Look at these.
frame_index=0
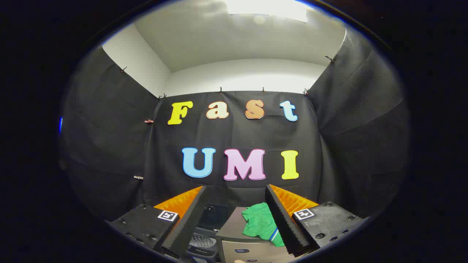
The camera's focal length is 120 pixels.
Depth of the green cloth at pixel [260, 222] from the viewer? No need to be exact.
about 0.4 metres

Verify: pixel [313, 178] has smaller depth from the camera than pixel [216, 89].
yes

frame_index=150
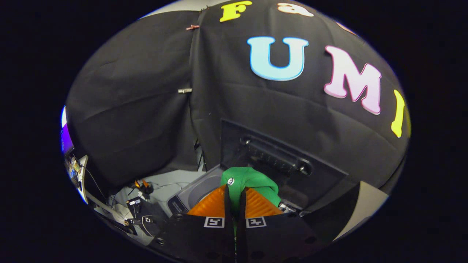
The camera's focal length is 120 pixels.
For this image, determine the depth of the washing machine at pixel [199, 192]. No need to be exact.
about 0.4 metres

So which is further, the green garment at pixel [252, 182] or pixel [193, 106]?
pixel [193, 106]

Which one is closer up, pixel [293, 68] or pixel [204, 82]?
pixel [293, 68]

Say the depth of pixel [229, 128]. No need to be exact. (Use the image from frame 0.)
about 1.1 metres

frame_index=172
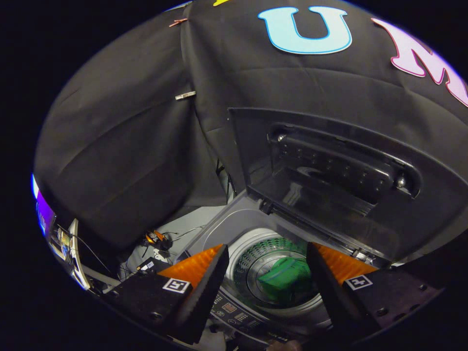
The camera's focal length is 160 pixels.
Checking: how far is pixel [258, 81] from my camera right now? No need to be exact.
about 0.5 metres

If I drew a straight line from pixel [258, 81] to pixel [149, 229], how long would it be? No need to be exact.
about 1.3 metres

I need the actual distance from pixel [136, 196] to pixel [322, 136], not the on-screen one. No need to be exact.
about 1.1 metres

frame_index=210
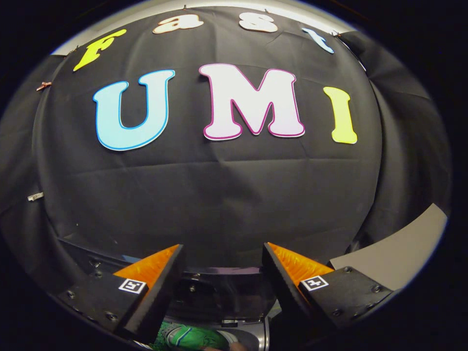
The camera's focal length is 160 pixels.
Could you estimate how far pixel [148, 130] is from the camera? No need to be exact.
about 0.4 metres

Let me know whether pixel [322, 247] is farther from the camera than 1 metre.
no

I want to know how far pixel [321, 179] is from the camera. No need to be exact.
about 0.5 metres

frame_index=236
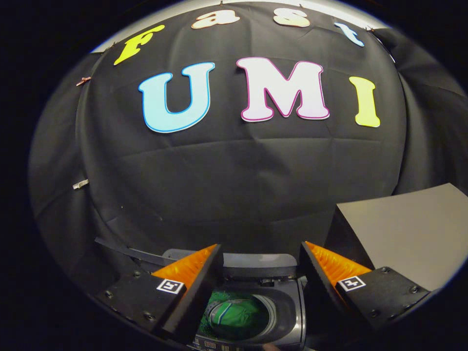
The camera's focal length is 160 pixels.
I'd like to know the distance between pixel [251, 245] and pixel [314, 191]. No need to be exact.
about 0.4 metres

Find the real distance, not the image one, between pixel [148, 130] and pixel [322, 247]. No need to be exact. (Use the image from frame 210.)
about 0.9 metres

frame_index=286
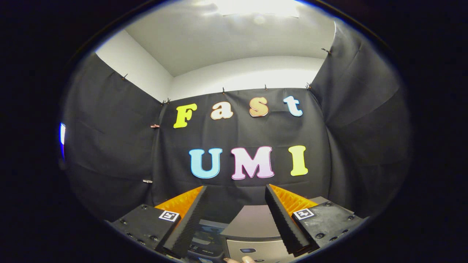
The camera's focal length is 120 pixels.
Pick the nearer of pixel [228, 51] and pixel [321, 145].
pixel [321, 145]

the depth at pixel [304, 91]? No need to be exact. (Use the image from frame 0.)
about 1.3 metres

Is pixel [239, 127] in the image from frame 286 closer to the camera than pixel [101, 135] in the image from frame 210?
no

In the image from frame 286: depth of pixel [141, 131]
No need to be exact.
about 1.0 metres

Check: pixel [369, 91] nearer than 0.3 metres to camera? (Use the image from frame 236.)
no

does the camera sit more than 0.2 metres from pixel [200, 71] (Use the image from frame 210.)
yes

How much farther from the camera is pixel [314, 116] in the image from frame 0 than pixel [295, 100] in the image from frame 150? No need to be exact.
0.6 metres

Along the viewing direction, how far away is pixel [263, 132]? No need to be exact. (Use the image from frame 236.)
about 0.5 metres

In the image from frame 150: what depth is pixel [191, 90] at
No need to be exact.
about 0.8 metres

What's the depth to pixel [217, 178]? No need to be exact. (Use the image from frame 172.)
about 1.1 metres

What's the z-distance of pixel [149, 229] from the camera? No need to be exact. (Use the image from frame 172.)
about 1.1 metres

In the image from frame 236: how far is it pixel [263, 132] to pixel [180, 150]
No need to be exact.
about 0.3 metres

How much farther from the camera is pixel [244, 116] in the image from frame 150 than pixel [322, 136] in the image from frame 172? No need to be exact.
0.6 metres

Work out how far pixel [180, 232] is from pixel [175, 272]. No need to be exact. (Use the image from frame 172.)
about 1.1 metres

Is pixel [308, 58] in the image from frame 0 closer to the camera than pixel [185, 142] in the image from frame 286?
no

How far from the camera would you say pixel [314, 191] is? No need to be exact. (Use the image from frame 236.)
about 0.6 metres

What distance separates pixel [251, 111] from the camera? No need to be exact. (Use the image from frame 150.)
about 0.7 metres

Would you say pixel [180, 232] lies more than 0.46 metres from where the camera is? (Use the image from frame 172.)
yes

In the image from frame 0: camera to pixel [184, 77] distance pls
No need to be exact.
about 1.8 metres

